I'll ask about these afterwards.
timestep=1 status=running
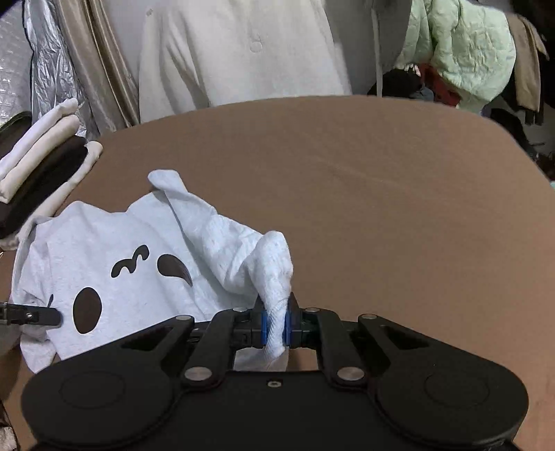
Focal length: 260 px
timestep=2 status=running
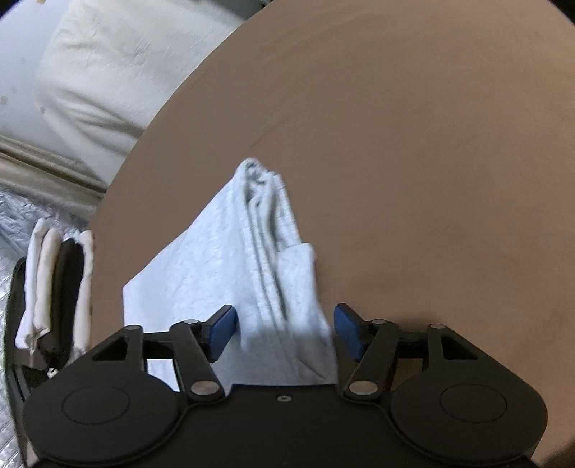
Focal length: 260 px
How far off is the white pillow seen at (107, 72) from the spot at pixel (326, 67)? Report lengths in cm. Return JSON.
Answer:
{"answer_cm": 83.1}
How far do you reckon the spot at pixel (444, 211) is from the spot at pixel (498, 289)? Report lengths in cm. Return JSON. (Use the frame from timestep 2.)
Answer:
{"answer_cm": 5.2}
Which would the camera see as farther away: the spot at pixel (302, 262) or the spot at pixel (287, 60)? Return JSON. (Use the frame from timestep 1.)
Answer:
{"answer": "spot at pixel (287, 60)"}
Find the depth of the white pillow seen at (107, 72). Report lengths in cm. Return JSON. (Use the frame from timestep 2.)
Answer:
{"answer_cm": 60.2}
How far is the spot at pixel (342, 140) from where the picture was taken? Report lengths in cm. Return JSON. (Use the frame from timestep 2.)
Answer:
{"answer_cm": 18.5}
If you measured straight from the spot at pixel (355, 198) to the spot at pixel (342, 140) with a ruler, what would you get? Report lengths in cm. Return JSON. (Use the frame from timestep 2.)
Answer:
{"answer_cm": 5.1}
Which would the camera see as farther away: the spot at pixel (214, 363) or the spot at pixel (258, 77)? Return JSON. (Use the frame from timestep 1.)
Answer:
{"answer": "spot at pixel (258, 77)"}
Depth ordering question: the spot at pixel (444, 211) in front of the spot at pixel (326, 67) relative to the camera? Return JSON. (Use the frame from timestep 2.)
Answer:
{"answer": true}
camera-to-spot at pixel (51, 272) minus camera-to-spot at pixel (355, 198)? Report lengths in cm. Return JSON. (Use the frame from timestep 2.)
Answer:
{"answer_cm": 34.4}
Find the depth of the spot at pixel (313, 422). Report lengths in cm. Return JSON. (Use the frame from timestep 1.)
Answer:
{"answer_cm": 4.2}
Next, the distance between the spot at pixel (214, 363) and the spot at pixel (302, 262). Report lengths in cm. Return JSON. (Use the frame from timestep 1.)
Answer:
{"answer_cm": 17.9}
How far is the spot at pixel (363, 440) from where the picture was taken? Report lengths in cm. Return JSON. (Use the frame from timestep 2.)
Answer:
{"answer_cm": 4.3}
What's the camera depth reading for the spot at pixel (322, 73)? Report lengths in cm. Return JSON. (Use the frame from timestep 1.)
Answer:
{"answer_cm": 69.3}
